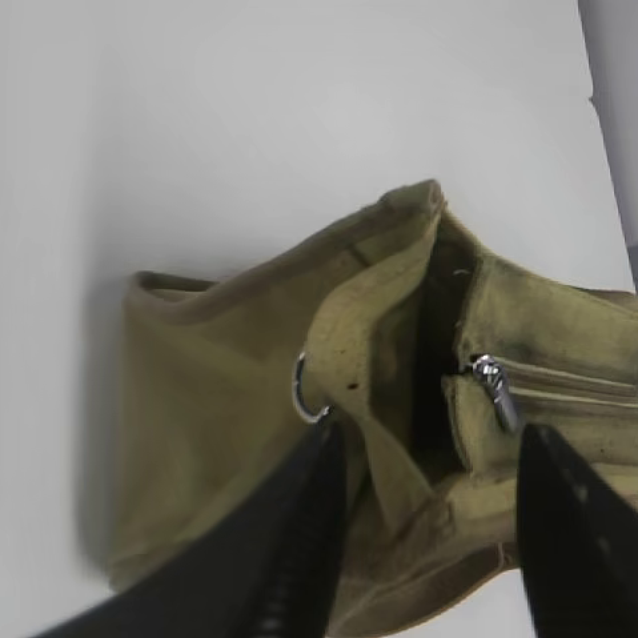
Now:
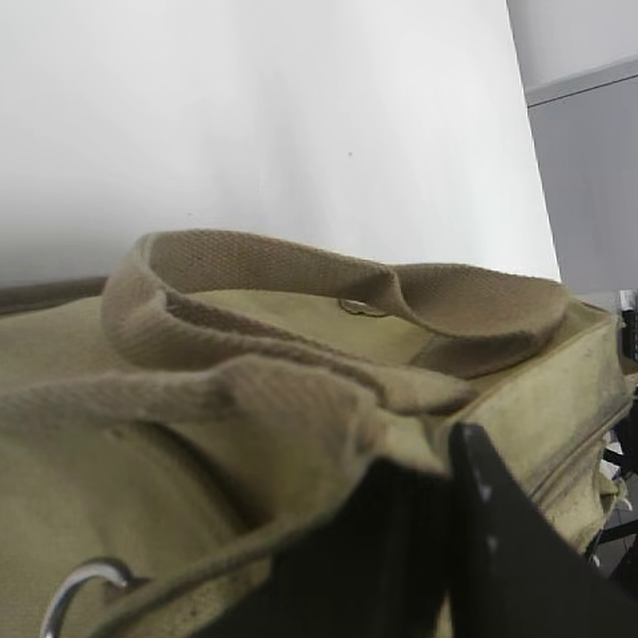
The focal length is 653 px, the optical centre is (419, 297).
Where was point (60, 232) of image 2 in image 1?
hidden
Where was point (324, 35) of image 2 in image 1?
[473, 168]
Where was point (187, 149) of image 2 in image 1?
hidden
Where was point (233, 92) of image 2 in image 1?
hidden
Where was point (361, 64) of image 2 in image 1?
[497, 191]
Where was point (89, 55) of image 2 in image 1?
[336, 156]
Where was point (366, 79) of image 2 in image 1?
[500, 201]
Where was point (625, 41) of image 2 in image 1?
out of view
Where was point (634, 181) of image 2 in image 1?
out of view
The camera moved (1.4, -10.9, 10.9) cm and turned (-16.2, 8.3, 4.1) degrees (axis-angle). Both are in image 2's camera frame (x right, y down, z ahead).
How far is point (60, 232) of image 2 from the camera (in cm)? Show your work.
Match in image 1: hidden, so can't triangulate
Depth ≈ 27.9 cm
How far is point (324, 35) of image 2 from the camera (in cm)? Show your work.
Match in image 1: (473, 168)
Lens distortion: small
Corrected for the turn = (473, 168) rotated by (16.2, -8.3, -4.1) degrees = (361, -42)
Parallax in y = -42 - 35 = -77 px
Pixels from centre = -42 - 297 = -339 px
Depth = (focal length × move down - pixels from centre × move ahead) / parallax = (653 × (-10.9) - (-339) × 10.9) / (-77) = (-7117.7 - (-3695.1)) / (-77) = -3422.6 / (-77) = 44.4 cm
